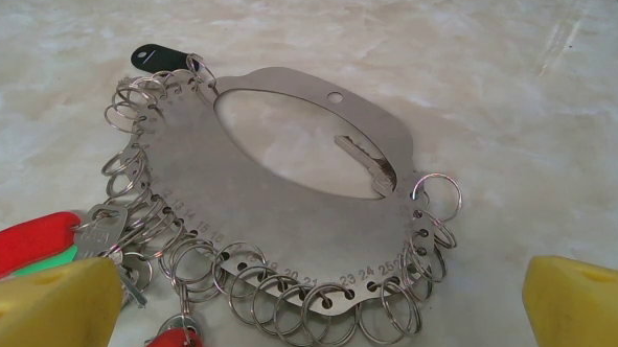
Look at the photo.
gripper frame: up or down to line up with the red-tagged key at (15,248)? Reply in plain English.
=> It's down.
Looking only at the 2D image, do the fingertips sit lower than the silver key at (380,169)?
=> Yep.
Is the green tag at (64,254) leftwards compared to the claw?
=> Yep
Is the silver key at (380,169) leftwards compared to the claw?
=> Nope
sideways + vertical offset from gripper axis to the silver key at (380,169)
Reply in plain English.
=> You'd move 0.030 m to the right and 0.043 m down.
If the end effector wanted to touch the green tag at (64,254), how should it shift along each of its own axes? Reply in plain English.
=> Using the gripper's own axes, the move from the fingertips to the green tag at (64,254) is 0.112 m to the left, 0.056 m down and 0.066 m forward.
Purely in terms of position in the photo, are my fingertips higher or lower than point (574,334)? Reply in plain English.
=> In the photo, the fingertips appear higher than point (574,334).
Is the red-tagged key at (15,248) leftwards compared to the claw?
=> Yep
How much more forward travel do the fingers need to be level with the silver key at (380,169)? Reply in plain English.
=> 0.113 m in the pointing direction.
